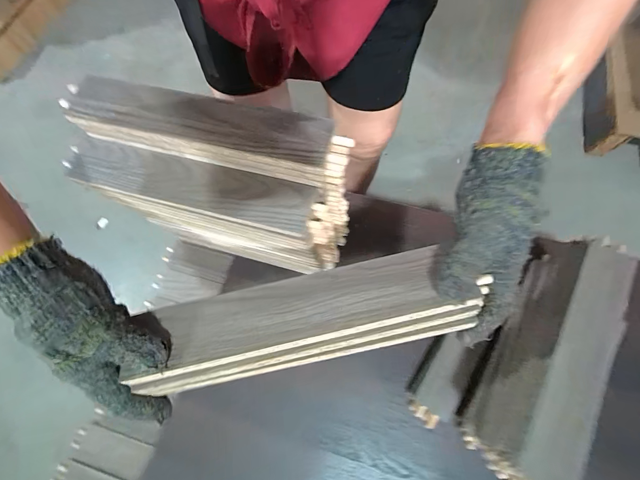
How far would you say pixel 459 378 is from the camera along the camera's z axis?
1.522 ft

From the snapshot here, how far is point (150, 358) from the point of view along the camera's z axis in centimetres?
22.2

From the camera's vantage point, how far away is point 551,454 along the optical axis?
30.6 cm

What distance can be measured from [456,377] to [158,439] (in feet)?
1.589

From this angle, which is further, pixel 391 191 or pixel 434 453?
pixel 391 191

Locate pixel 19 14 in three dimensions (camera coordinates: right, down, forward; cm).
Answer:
(-141.8, -106.5, 141.8)

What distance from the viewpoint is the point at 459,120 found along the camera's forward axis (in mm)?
1495

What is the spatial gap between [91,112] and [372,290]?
337 millimetres

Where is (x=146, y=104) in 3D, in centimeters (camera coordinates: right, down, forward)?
(-18.4, -14.4, 31.9)

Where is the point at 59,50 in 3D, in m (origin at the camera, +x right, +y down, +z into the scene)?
(-1.279, -0.929, 1.475)

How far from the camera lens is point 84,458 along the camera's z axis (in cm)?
47.6

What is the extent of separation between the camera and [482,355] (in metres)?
0.469

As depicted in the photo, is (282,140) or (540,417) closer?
(282,140)

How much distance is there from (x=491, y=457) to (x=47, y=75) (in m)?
2.155

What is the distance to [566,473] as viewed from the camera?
0.985 ft

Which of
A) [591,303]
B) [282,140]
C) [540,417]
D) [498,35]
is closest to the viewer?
[282,140]

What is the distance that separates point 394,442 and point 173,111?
1.798 ft

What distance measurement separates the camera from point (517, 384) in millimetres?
404

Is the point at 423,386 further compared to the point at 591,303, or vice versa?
the point at 423,386

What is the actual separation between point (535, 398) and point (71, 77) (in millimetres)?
2140

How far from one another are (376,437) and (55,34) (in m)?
2.154

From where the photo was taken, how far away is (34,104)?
1.397 metres

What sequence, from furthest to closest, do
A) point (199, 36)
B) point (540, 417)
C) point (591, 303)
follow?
point (199, 36) → point (591, 303) → point (540, 417)
